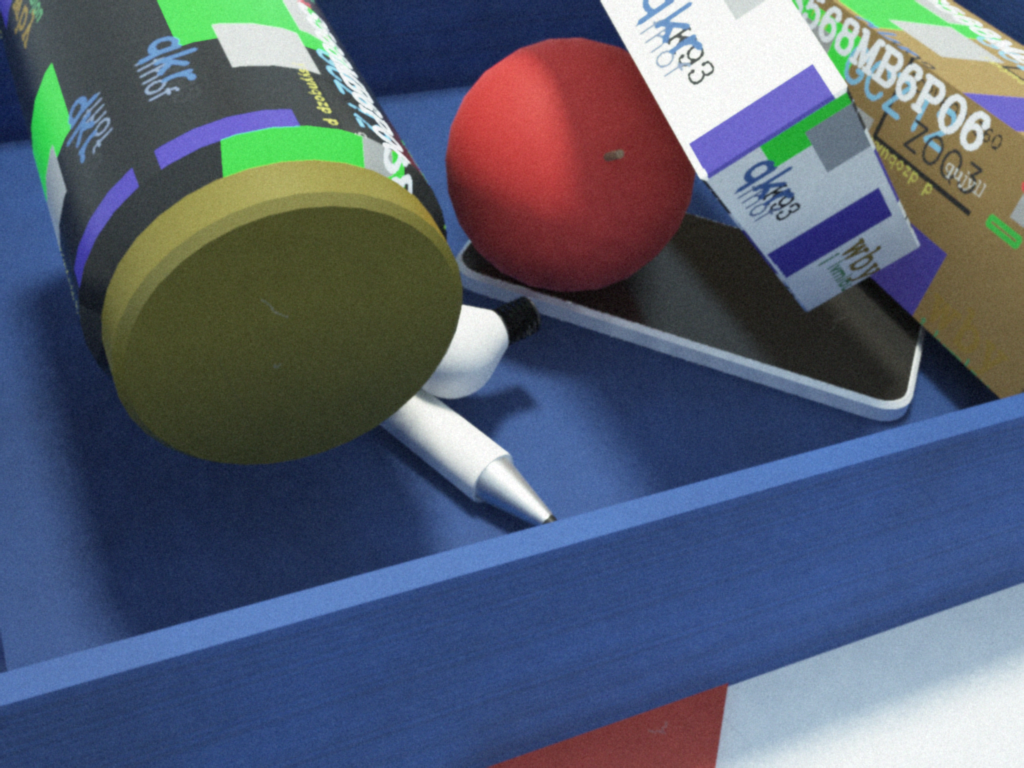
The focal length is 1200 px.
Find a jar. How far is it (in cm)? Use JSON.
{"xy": [233, 220], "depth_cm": 22.8}
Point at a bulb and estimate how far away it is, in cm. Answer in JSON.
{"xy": [482, 346], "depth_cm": 32.9}
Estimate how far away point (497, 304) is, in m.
0.396
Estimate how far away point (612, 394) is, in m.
0.369
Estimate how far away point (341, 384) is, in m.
0.270
